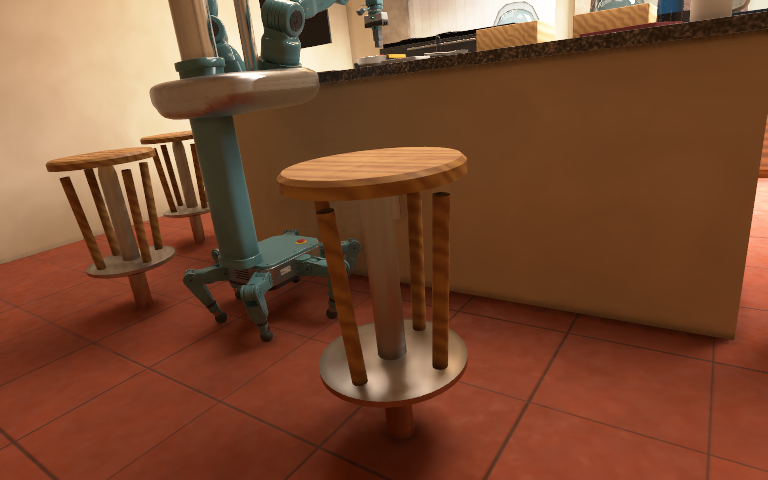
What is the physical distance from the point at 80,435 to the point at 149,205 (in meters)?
1.094

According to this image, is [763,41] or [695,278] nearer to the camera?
[763,41]

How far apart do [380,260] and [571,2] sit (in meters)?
4.222

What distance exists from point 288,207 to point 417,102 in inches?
36.33

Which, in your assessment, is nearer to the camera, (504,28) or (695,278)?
(695,278)

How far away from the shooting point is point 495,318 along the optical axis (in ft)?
5.620

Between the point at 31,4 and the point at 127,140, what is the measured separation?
1006 millimetres

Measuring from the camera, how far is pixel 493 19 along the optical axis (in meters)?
4.571

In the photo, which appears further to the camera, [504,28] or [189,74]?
[504,28]

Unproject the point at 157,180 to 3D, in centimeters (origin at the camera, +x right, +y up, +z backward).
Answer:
(-186.2, 48.9, -386.4)

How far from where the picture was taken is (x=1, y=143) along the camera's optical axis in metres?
2.998

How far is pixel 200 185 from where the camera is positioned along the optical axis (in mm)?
2899

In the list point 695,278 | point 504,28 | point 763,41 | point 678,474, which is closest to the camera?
point 678,474

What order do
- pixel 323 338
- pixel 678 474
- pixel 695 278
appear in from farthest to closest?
1. pixel 323 338
2. pixel 695 278
3. pixel 678 474

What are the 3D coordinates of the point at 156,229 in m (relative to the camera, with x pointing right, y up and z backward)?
(-1.048, 0.048, -2.164)

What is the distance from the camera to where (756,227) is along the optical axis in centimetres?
230.2

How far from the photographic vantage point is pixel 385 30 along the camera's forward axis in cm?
521.4

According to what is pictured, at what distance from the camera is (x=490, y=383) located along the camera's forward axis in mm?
1356

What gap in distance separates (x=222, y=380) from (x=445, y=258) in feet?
3.108

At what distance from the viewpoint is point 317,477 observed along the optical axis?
42.96 inches

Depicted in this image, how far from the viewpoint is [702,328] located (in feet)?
4.829

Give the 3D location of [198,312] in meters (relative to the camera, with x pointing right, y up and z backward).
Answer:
(-0.801, -0.313, -2.029)

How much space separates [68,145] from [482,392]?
337.5 centimetres
